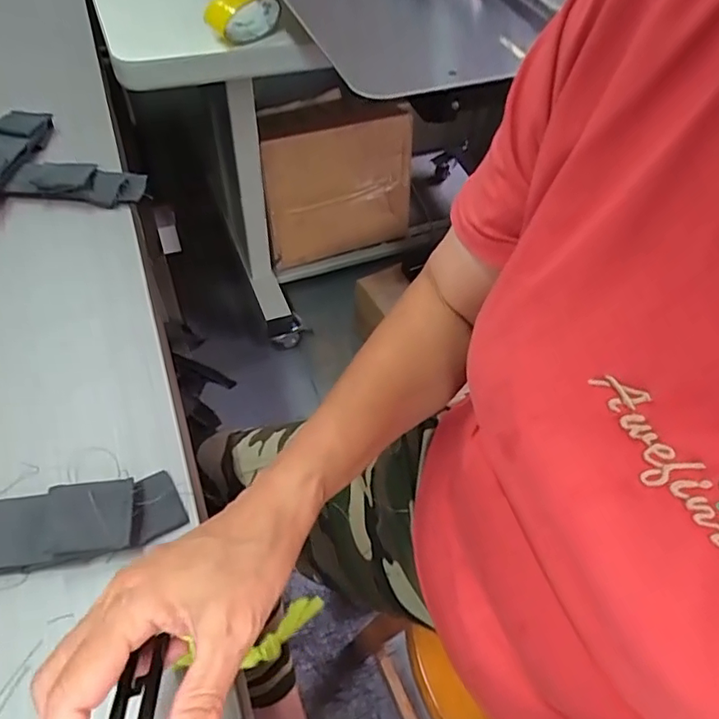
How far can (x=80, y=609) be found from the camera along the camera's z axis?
34.2 cm

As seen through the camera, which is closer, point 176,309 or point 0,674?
point 0,674

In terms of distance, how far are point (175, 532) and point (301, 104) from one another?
3.375 feet

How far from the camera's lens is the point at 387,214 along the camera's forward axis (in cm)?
134.6

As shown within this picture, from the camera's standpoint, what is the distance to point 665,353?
0.700 ft

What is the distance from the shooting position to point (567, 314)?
24.6 cm

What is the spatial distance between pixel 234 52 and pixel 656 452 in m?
0.73

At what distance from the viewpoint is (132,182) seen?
559 millimetres

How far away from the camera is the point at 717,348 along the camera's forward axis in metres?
0.20

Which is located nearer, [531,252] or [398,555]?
[531,252]

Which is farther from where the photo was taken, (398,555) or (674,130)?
(398,555)

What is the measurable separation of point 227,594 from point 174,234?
114.2cm

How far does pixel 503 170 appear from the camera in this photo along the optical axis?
287mm

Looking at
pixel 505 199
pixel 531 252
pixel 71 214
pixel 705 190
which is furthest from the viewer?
pixel 71 214

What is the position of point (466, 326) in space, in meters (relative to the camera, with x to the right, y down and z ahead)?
(0.074, -0.023, 0.382)

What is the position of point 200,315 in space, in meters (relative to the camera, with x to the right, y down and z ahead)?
(-0.352, -0.097, 1.226)

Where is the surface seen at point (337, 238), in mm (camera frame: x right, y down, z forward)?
(-52, -288, 1326)

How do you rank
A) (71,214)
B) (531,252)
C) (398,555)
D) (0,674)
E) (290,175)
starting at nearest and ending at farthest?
(531,252)
(0,674)
(398,555)
(71,214)
(290,175)

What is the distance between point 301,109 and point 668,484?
1147mm

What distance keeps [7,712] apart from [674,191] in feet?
1.38

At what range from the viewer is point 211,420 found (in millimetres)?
984

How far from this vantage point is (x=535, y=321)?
0.853 ft

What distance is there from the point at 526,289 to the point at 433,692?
14.96 inches
